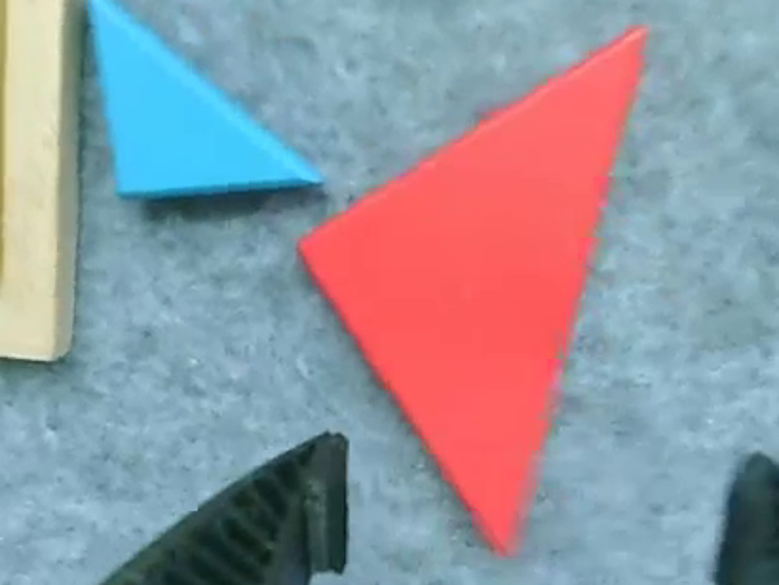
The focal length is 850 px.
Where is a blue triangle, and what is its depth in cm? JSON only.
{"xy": [183, 141], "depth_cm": 14.1}
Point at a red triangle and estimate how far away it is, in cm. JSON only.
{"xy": [453, 270], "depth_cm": 14.5}
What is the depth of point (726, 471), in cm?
15.7
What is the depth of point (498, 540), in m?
0.156
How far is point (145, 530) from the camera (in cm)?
16.4
